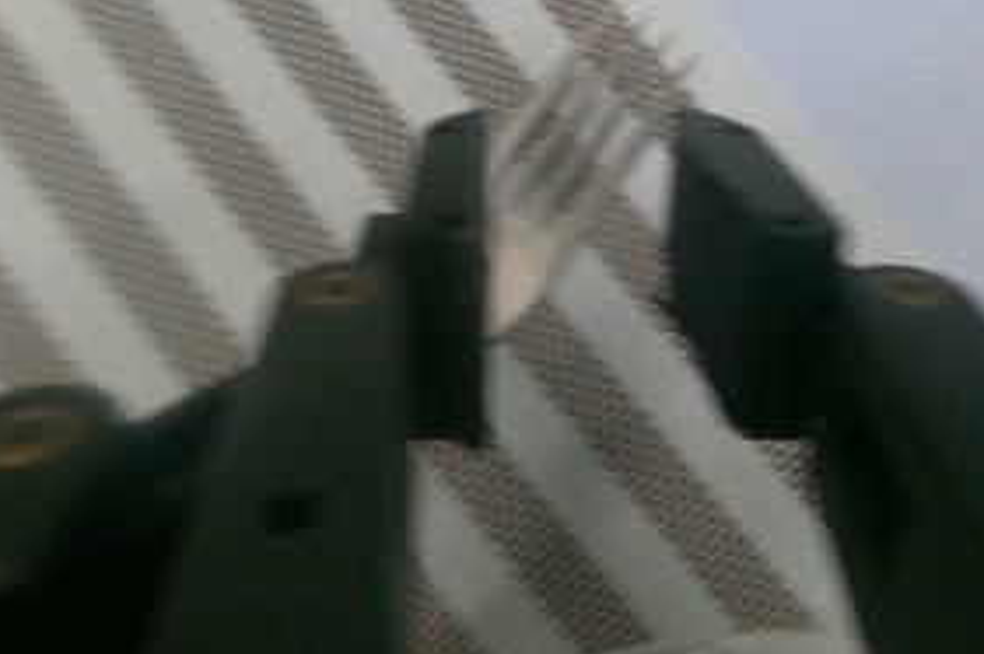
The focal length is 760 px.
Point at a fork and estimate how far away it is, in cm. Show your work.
Pixel: (572, 145)
Edges: (503, 134), (604, 203)
Size in pixels = √((604 − 503)² + (203 − 134)²) = 122 px
Physical size ≈ 2.2 cm
Distance = focal length × physical size / size in pixels = 760 × 2.2 / 122 = 13.7 cm
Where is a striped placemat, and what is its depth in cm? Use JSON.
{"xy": [113, 110], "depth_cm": 13.0}
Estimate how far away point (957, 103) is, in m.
0.150
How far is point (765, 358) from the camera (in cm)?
8.3
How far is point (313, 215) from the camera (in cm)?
13.1
